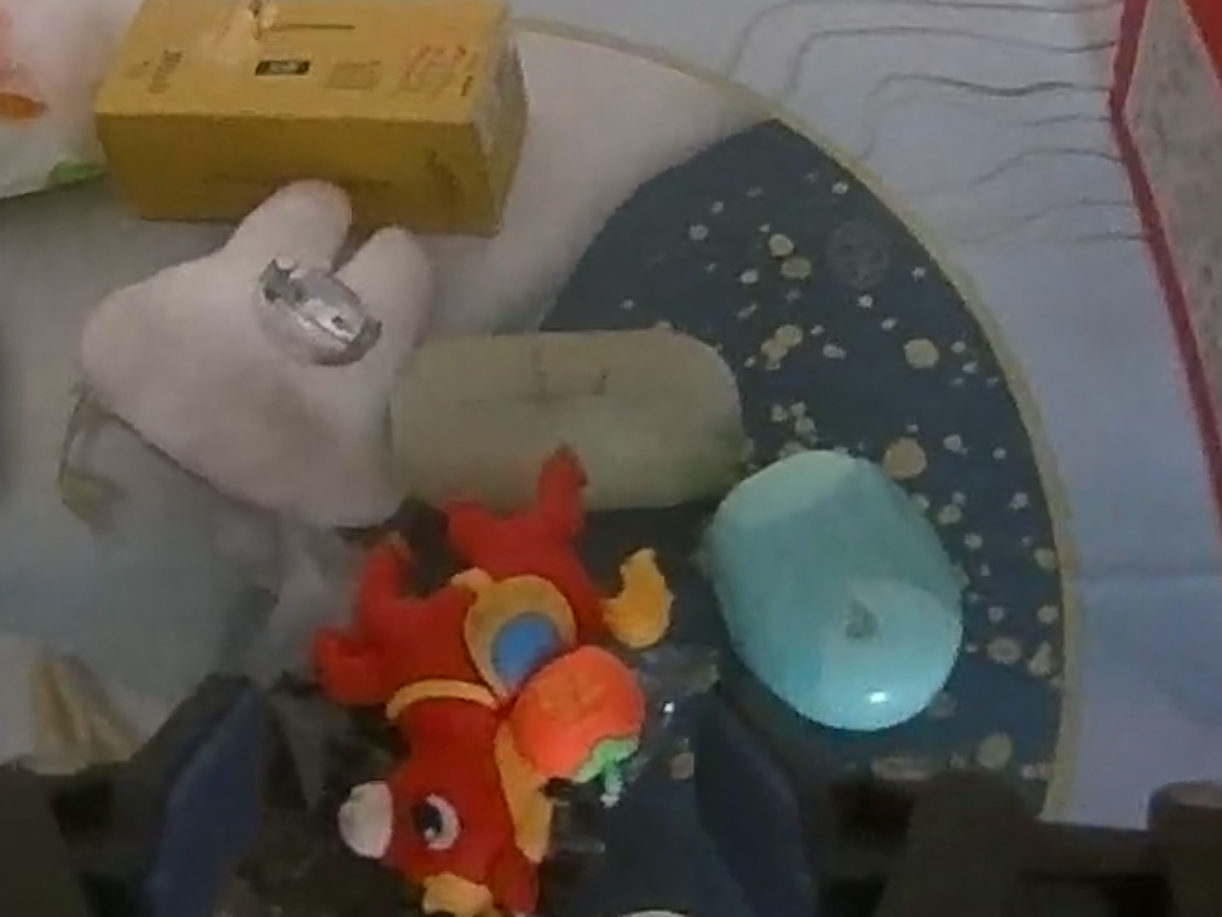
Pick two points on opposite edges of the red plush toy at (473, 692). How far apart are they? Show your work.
True size ≈ 4.9 cm
Edge pixels: (374, 858), (582, 512)
Size in the image = √((582 − 374)² + (858 − 512)²) = 404 px
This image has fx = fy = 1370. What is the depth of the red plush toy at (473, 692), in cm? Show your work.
Distance = focal length × true size ÷ size in the image = 1370 × 4.9 ÷ 404 = 16.6 cm
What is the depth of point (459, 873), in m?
0.149
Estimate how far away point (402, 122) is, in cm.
21.9
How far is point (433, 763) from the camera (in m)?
0.154
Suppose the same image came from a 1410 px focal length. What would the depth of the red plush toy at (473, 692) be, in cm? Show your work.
Distance = focal length × true size ÷ size in the image = 1410 × 4.9 ÷ 404 = 17.1 cm
